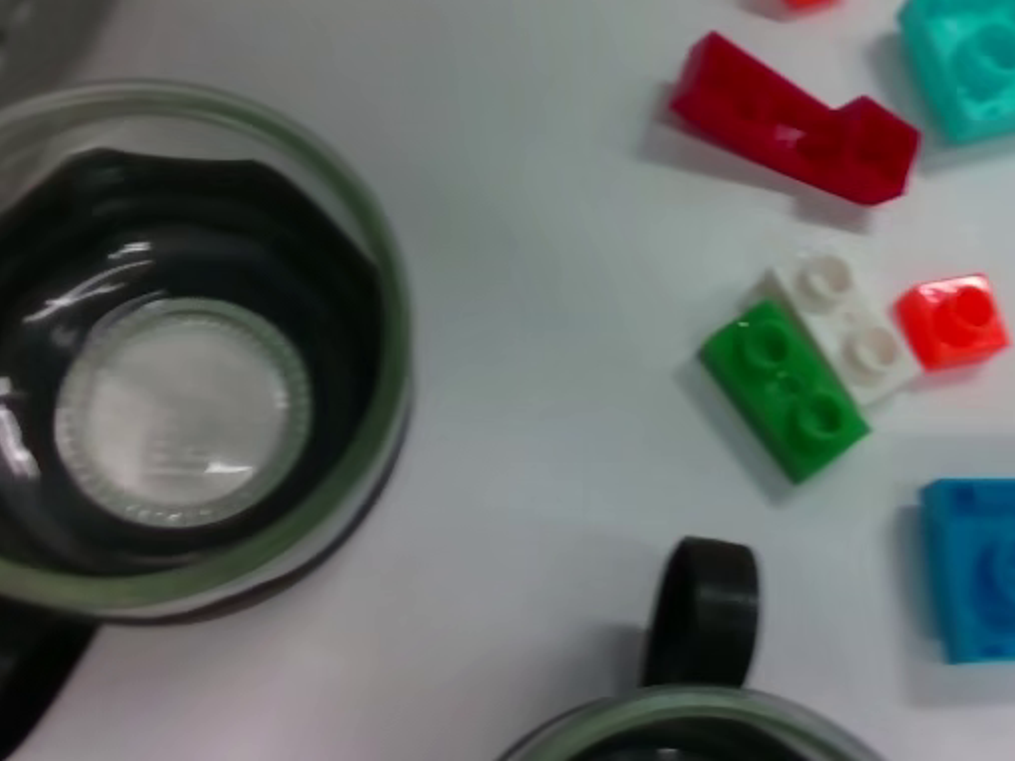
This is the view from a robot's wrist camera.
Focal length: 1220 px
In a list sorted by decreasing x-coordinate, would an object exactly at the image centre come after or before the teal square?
After
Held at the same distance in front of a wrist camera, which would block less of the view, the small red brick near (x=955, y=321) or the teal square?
The small red brick
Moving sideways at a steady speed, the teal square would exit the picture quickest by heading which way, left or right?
Right
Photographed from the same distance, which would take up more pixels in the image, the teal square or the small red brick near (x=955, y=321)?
The teal square
